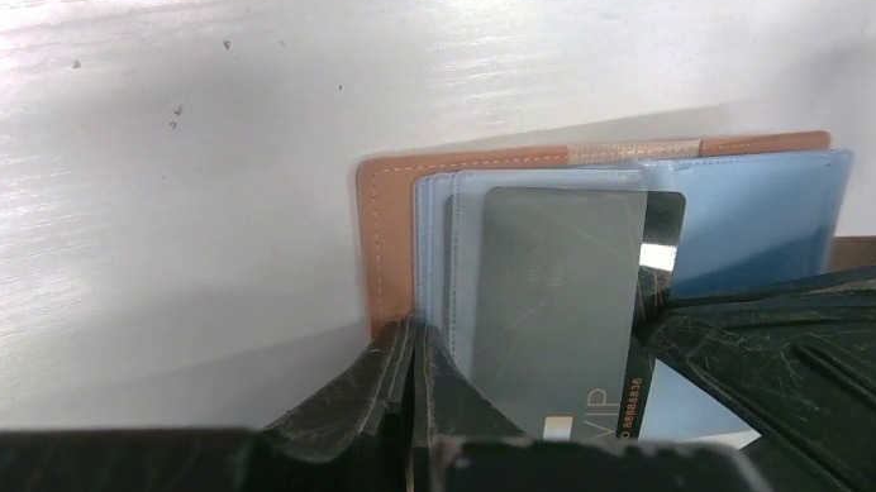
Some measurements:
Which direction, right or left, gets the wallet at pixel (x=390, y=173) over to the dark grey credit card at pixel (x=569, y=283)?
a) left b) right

b) right

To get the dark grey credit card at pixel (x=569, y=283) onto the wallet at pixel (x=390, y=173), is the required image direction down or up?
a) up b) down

a) up

